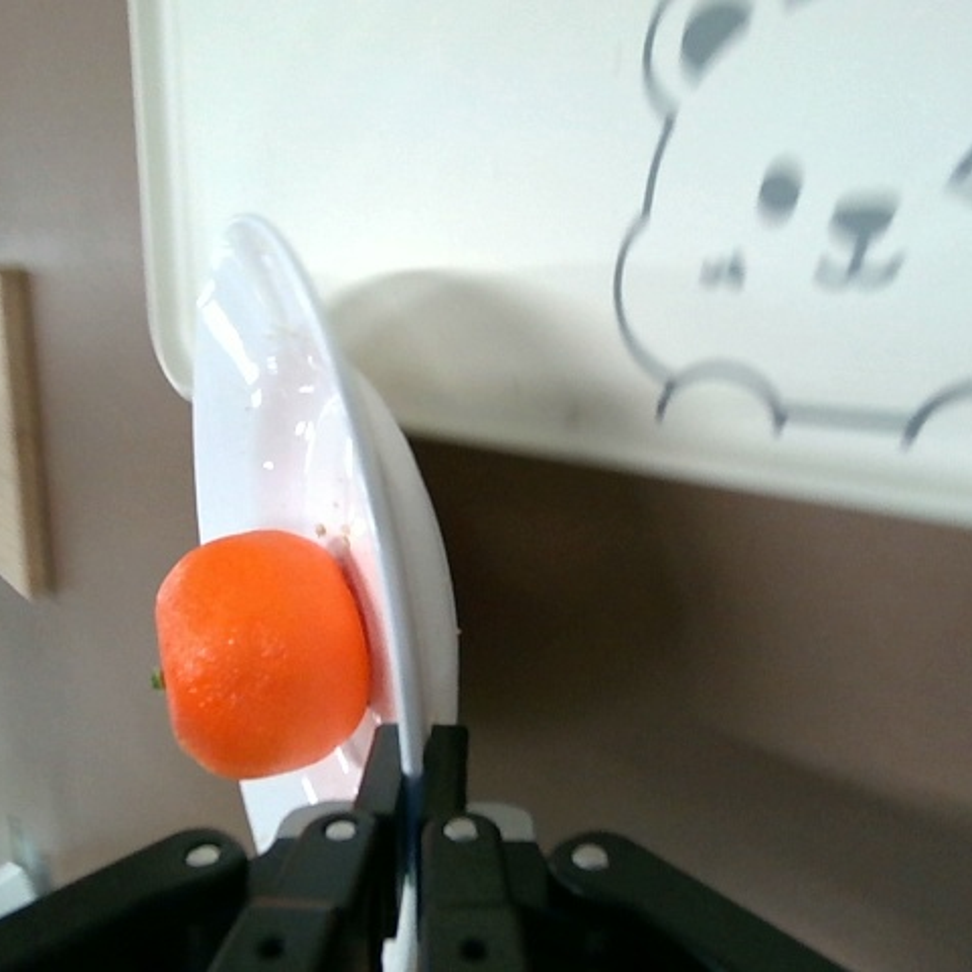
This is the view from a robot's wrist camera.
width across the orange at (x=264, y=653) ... 5.2 cm
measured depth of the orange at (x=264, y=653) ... 19.2 cm
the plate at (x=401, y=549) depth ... 15.9 cm
